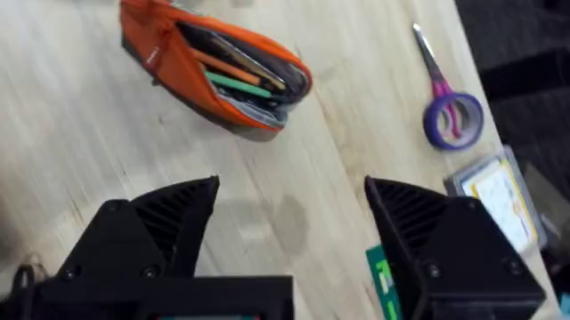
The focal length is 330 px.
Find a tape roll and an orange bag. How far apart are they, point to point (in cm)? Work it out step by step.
Tape roll: at (468, 108), depth ≈ 54.8 cm
Orange bag: at (175, 39), depth ≈ 33.3 cm
Difference in the image plane ≈ 42.0 cm
Depth difference = 54.8 − 33.3 = 21.5 cm
Total distance = √(difference in the image plane² + depth difference²) = √(42.0² + 21.5²) = 47.2 cm
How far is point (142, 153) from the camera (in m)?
0.403
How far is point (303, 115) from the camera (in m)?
0.474
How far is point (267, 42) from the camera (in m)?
0.368
